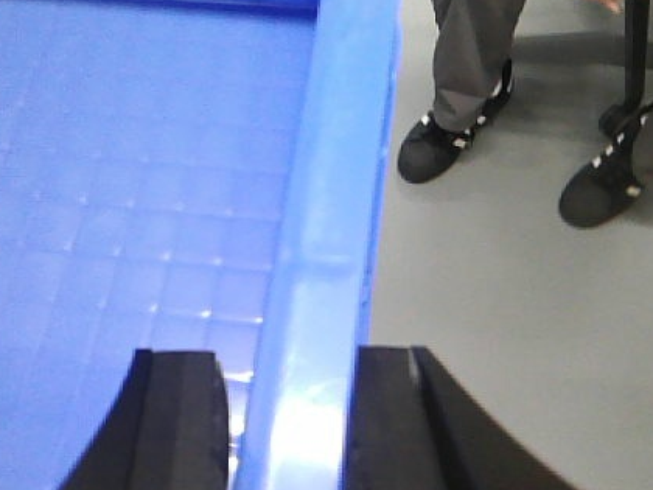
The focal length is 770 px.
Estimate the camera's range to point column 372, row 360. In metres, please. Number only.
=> 0.108
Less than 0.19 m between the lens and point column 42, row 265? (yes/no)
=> no
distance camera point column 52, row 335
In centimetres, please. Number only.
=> 29.5
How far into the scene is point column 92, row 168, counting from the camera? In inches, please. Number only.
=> 12.3
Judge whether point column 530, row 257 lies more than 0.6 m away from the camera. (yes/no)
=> yes
